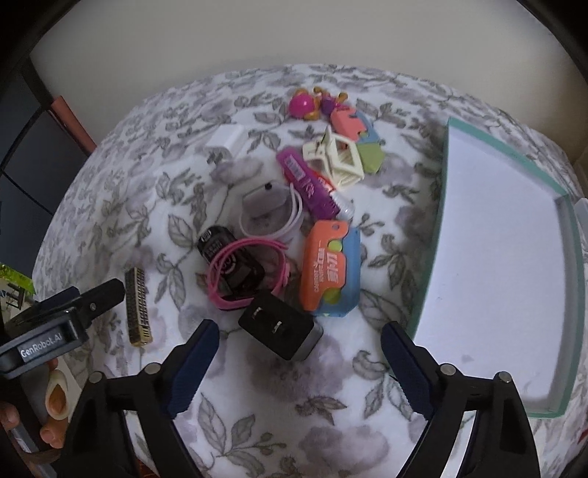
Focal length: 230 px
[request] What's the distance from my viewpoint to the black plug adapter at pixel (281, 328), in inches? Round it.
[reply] It's 5 in away.
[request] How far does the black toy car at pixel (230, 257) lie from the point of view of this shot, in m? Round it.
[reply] 0.17 m from the camera.
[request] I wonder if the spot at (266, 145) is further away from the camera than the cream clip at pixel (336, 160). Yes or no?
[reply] Yes
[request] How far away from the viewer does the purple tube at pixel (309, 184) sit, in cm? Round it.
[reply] It's about 18 cm away.
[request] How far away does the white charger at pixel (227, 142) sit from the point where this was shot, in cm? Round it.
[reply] Depth: 23 cm.
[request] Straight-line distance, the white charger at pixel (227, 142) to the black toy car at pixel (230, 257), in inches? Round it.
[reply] roughly 6 in
